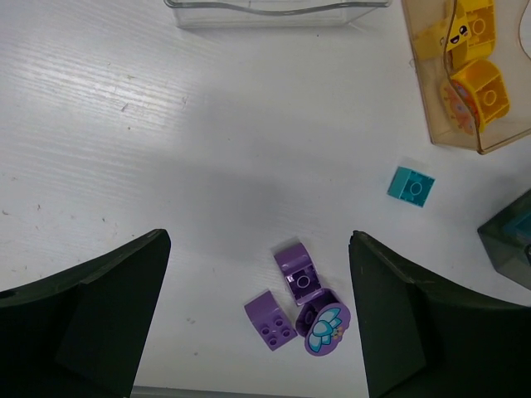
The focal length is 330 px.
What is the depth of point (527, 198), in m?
0.373
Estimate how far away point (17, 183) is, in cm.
26.4
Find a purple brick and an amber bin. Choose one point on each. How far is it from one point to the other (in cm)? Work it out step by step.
Purple brick: pixel (271, 323), depth ≈ 32.7 cm
Amber bin: pixel (509, 124), depth ≈ 30.3 cm
Offset across the image ≈ 29.7 cm
Depth offset = 32.7 - 30.3 = 2.4 cm
Straight-line distance = √(offset across the image² + depth offset²) = √(29.7² + 2.4²) = 29.8 cm
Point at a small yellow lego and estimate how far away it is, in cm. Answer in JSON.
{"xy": [428, 43], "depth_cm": 28.7}
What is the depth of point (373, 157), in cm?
32.7
